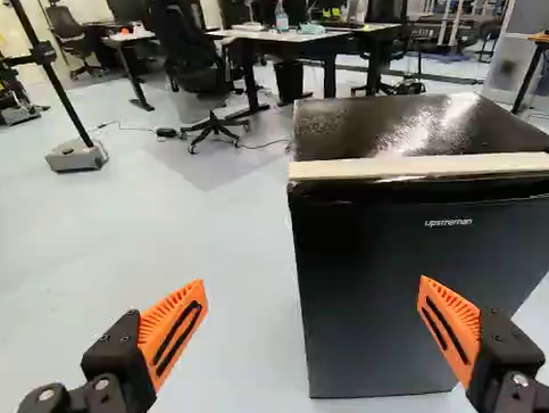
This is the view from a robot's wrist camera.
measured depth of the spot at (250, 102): 327 centimeters
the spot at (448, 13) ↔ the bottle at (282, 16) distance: 427 centimeters
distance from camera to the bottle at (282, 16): 216 centimeters
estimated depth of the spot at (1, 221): 199 centimeters
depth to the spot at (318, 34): 185 centimeters
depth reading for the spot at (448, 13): 454 centimeters
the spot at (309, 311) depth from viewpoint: 53 centimeters
